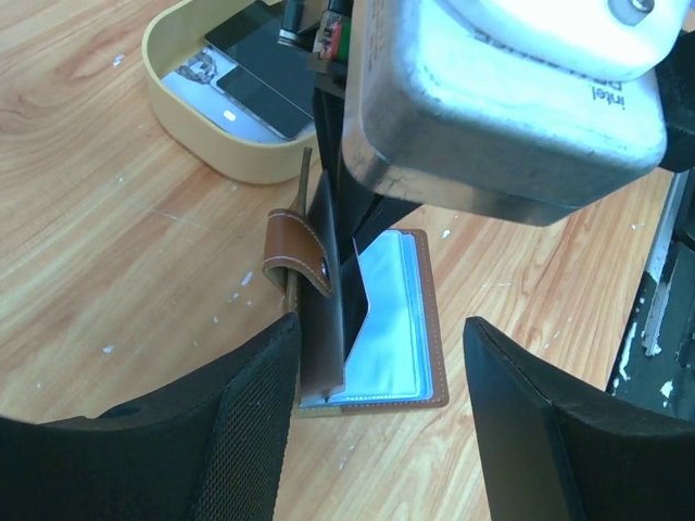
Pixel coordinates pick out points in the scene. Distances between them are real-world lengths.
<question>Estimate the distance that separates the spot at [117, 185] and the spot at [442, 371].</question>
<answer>about 19.8 centimetres</answer>
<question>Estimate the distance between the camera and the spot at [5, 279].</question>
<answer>about 22.0 centimetres</answer>
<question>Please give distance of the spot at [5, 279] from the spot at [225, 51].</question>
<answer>about 16.7 centimetres</answer>
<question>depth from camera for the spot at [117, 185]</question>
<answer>about 25.2 centimetres</answer>
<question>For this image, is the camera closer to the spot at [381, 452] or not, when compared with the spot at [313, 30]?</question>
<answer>nope</answer>
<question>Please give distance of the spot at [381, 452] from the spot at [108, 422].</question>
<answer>about 18.5 centimetres</answer>
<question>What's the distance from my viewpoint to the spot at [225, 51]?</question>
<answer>about 28.2 centimetres</answer>
